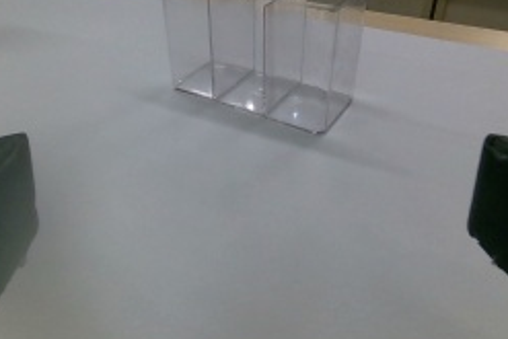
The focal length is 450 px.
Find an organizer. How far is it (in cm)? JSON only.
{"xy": [264, 3], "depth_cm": 26.3}
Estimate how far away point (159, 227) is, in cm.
23.1
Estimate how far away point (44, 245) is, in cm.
22.4
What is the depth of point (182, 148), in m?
0.285
